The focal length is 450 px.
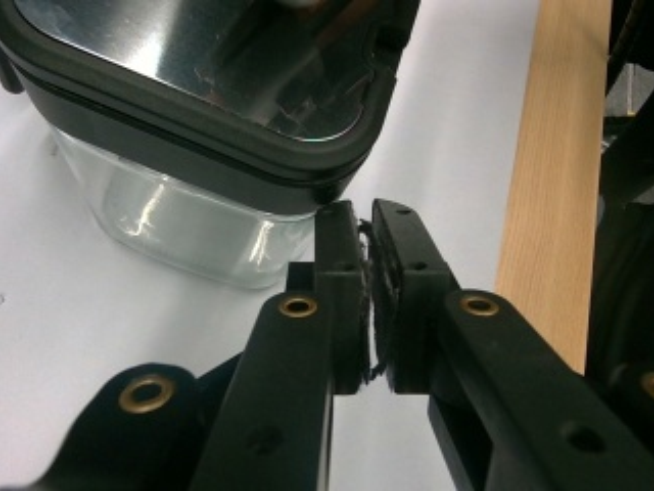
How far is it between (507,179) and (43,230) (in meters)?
0.196

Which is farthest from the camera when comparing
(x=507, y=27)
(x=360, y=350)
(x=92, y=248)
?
(x=507, y=27)

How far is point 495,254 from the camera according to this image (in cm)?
19.6

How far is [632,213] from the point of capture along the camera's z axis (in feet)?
1.063

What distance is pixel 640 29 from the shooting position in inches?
11.39

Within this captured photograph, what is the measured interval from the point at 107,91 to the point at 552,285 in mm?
203

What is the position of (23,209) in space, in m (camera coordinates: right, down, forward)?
(-0.102, -0.012, 0.149)

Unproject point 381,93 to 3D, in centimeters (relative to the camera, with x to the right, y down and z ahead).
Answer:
(1.2, -3.4, 9.8)

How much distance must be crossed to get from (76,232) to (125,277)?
0.023 meters

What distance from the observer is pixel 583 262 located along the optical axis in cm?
22.0

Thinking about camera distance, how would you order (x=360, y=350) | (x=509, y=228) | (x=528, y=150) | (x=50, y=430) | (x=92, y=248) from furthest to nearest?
(x=528, y=150) → (x=509, y=228) → (x=92, y=248) → (x=50, y=430) → (x=360, y=350)

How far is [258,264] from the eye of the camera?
144 mm

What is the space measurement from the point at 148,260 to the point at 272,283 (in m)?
0.044

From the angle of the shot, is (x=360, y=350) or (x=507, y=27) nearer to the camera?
(x=360, y=350)

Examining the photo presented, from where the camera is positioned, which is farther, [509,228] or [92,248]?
[509,228]

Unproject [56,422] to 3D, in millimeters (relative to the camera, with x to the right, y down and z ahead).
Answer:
(-79, 52, 130)

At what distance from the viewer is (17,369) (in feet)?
0.433

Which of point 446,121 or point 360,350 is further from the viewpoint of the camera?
point 446,121

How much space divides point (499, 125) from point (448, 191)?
0.056 metres

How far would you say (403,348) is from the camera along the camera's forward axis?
0.066 meters

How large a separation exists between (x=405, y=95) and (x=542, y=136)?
0.281 feet

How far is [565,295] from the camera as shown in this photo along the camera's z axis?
210mm

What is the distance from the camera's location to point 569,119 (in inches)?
10.06
